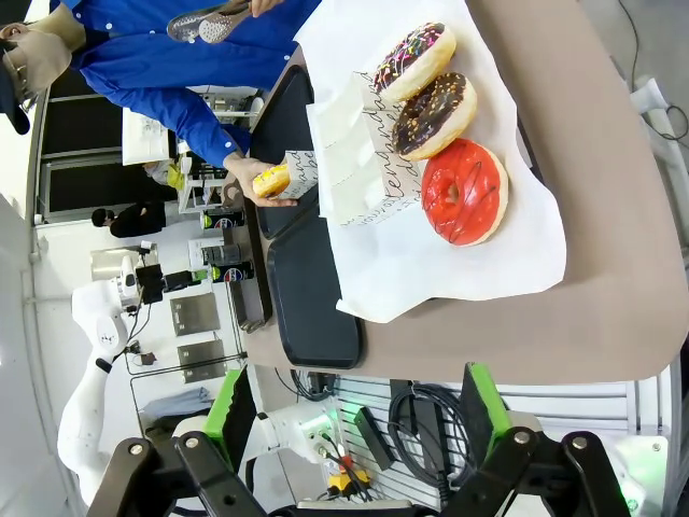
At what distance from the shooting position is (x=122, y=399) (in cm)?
361.8

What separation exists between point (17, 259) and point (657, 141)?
4.63 m

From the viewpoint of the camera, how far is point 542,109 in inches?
10.96

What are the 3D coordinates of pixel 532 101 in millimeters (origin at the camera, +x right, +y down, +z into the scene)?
(159, -140, 285)

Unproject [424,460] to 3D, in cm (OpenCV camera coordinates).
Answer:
(15.7, 38.5, 69.6)

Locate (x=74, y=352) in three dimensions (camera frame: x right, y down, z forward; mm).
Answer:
(-2965, 949, 3477)

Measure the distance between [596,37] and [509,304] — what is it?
9.76 inches

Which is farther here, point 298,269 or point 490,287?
point 298,269

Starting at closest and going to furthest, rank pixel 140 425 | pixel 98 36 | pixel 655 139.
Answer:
pixel 655 139 < pixel 98 36 < pixel 140 425

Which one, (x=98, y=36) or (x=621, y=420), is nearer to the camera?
(x=621, y=420)

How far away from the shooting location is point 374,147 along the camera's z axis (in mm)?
391

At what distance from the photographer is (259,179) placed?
2.051 feet

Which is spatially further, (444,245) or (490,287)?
(444,245)

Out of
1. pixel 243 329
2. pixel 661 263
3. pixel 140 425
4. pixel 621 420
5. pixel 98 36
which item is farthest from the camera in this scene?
pixel 140 425

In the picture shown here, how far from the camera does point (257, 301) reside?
3.259ft

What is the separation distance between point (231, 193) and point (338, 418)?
70.8cm

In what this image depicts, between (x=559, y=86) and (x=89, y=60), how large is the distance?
833 mm

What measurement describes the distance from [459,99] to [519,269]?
14.7cm

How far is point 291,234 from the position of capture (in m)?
0.75

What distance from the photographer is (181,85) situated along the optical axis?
0.74 meters

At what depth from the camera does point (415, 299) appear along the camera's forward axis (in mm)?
396

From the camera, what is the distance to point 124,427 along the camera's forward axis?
356.0 centimetres

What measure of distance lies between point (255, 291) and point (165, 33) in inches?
26.21
